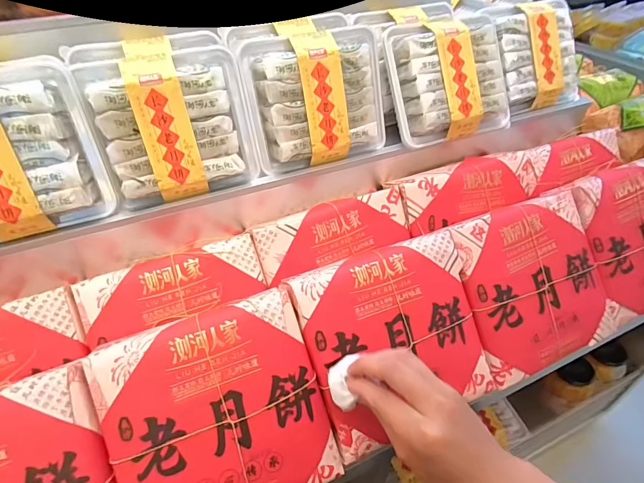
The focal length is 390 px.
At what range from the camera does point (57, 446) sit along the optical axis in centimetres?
31.7

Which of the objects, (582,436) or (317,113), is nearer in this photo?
(317,113)

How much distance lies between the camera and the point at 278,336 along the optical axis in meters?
0.371

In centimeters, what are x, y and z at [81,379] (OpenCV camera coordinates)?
(-20.4, 11.7, 33.2)

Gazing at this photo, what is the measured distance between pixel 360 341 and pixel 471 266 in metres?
0.156

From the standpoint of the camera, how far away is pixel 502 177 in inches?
20.84

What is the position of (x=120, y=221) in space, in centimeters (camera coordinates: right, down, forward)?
(-22.1, -2.2, 42.8)

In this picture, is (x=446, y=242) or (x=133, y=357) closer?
(x=133, y=357)

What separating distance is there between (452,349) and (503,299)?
0.085 m

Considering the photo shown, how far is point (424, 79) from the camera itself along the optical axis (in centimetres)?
48.6

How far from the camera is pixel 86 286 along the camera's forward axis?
394 millimetres

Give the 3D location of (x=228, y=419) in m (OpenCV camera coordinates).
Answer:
(-0.084, 0.159, 0.350)

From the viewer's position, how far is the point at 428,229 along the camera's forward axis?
500mm

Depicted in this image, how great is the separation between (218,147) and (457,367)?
0.351 metres

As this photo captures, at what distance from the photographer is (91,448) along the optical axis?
0.324m

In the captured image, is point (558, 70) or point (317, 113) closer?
point (317, 113)

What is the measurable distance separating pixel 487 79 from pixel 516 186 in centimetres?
14.9

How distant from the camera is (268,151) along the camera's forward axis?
0.475 meters

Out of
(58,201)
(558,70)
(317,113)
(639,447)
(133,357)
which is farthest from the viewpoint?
(639,447)

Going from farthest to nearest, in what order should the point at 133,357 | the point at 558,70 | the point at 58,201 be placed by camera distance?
the point at 558,70
the point at 58,201
the point at 133,357

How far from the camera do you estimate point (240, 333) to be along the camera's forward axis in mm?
361

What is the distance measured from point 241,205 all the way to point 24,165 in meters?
0.221

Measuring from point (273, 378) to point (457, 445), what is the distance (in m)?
0.166
